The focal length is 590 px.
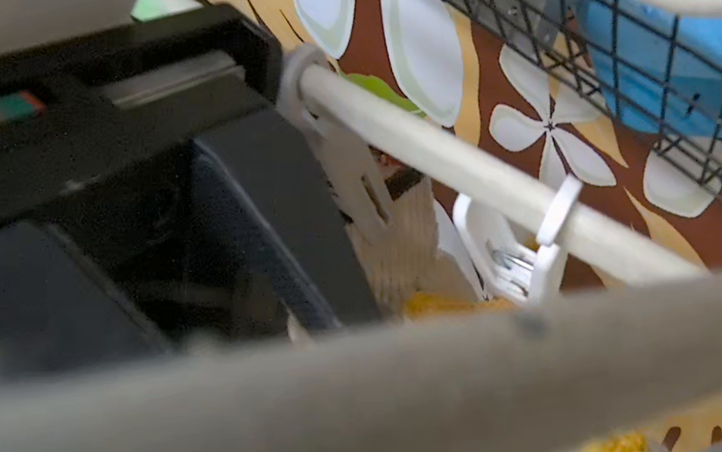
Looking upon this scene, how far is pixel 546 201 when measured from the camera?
99 millimetres

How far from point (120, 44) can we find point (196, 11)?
0.063 feet

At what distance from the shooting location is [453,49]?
391 mm

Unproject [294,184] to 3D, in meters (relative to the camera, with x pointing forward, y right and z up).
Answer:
(0.113, -0.010, 0.006)

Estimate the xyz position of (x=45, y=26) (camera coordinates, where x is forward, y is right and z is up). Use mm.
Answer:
(109, -45, 26)

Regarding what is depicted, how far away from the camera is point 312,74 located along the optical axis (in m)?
0.140

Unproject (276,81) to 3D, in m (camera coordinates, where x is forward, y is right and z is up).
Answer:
(0.138, -0.015, 0.027)

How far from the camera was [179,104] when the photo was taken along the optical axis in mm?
114

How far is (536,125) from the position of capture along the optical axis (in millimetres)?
357

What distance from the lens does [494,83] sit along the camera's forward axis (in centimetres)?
37.4

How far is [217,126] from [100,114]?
0.016m

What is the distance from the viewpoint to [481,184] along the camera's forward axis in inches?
3.97

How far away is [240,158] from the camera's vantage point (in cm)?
11.1

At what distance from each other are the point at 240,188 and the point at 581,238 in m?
0.058

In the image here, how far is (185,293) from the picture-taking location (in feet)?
0.431

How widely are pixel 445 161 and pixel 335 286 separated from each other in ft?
0.092
